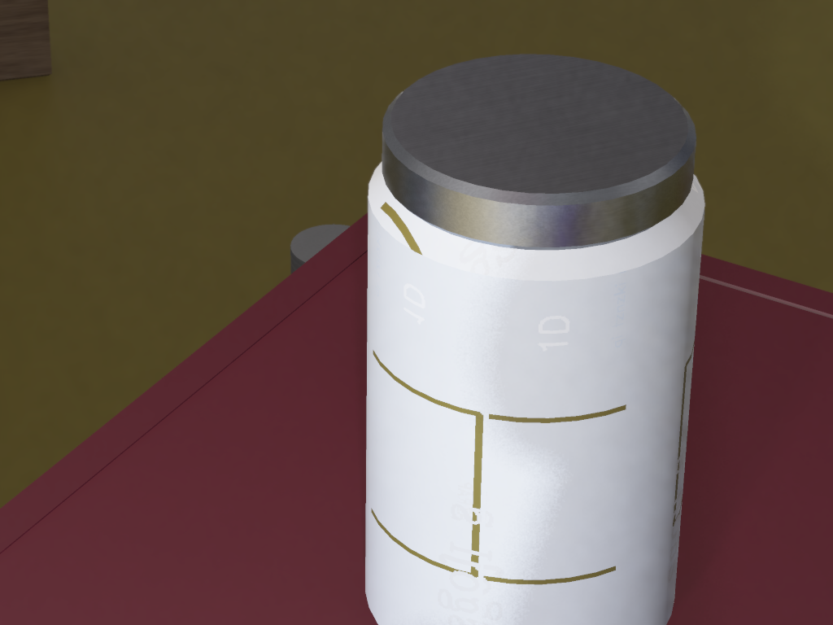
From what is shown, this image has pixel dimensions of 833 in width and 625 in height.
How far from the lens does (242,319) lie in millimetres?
886

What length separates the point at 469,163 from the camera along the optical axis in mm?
674

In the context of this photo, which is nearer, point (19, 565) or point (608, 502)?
point (608, 502)

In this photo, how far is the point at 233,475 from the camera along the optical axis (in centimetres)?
81.6

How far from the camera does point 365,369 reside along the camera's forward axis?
86.4 cm

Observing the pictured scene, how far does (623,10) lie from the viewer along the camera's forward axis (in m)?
3.69

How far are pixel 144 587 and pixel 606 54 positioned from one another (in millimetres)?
2855

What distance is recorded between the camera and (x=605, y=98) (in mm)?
703

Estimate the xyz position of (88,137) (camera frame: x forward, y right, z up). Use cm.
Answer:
(338.0, -38.1, 20.3)

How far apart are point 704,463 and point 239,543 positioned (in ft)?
0.45

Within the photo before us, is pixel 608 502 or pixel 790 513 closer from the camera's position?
pixel 608 502

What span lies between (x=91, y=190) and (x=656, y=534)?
259.3cm

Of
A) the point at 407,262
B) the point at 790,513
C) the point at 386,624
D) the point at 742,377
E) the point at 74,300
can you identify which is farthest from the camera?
the point at 74,300

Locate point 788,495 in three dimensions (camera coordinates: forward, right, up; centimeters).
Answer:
(81.2, 10.4, -5.1)

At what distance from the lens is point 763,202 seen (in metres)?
3.27

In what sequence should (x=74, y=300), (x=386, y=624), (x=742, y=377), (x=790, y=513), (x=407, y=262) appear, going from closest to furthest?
1. (x=407, y=262)
2. (x=386, y=624)
3. (x=790, y=513)
4. (x=742, y=377)
5. (x=74, y=300)

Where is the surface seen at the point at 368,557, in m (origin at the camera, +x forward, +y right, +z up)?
(0.749, -0.012, -0.063)

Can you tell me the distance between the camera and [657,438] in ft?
2.32

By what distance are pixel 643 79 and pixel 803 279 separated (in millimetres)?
2448

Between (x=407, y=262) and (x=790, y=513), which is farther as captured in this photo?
(x=790, y=513)

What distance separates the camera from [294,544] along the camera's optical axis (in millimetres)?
789

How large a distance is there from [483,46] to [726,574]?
2845 millimetres

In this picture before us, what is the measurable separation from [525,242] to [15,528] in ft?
0.65
